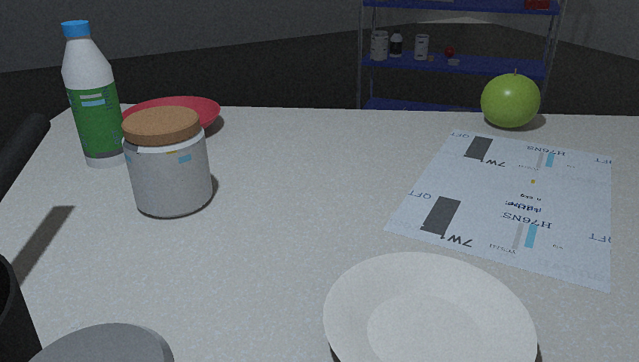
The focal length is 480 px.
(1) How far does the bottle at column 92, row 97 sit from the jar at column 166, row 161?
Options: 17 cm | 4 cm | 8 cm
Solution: 17 cm
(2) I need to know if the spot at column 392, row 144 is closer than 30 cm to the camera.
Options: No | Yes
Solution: No
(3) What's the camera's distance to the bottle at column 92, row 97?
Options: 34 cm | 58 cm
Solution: 58 cm
